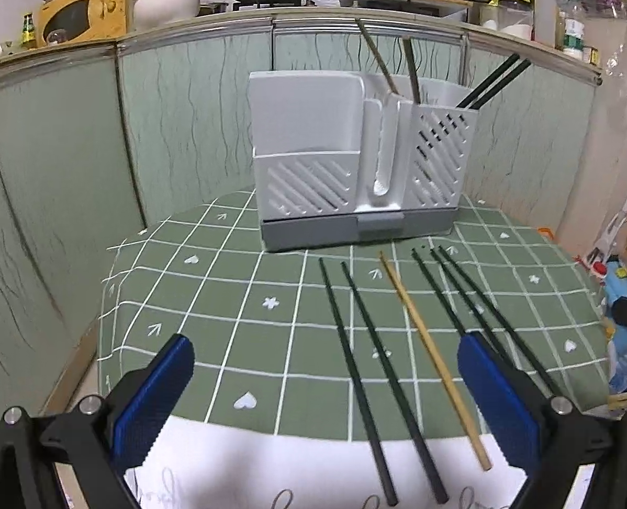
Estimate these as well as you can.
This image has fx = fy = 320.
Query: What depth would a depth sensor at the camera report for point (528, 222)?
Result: 0.808 m
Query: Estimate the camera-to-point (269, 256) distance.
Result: 0.345 m
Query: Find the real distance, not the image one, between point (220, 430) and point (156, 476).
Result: 0.059 m
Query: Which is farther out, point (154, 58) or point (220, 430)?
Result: point (154, 58)
